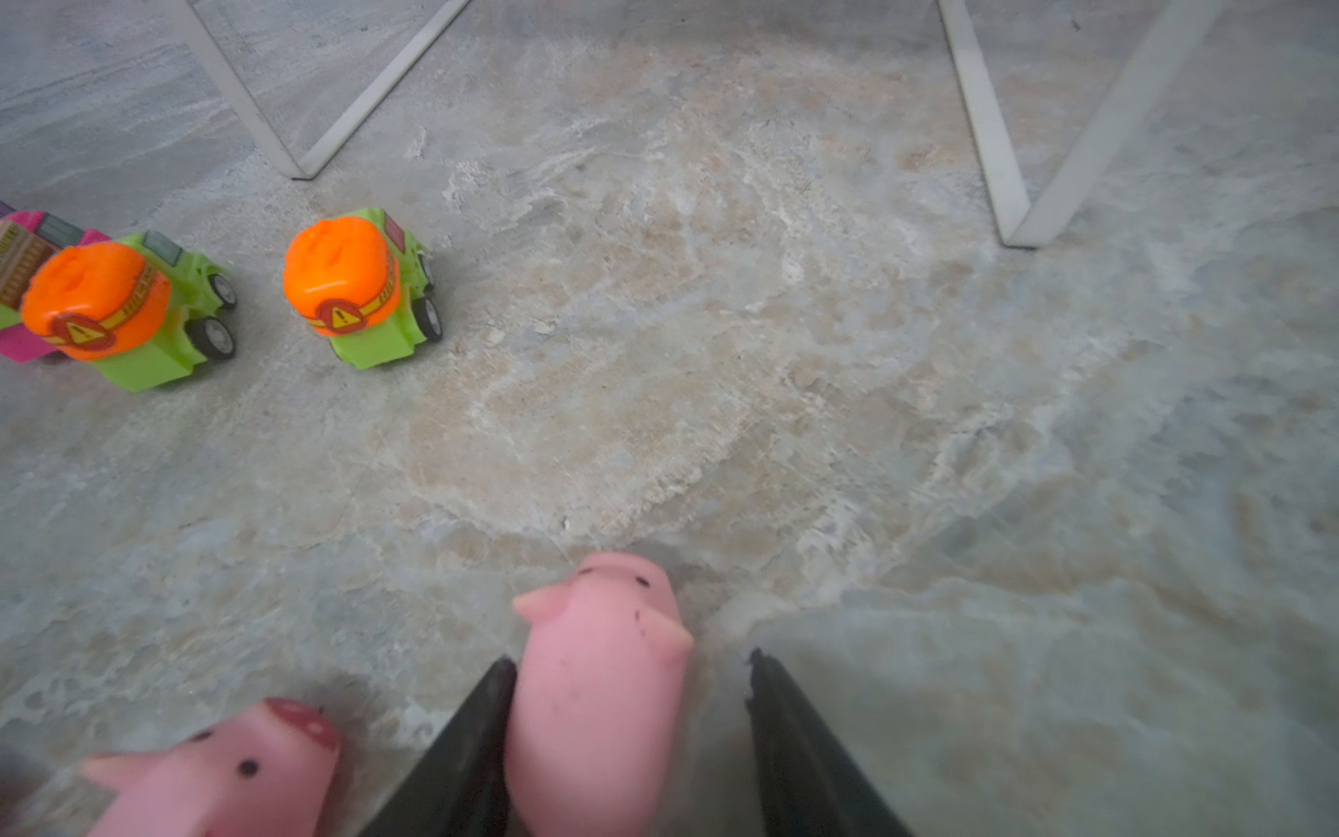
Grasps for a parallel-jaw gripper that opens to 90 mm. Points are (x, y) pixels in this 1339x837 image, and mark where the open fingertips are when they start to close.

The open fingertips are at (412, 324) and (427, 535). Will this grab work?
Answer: No

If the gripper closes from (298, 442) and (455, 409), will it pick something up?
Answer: No

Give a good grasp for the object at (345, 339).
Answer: [[291, 331], [481, 282]]

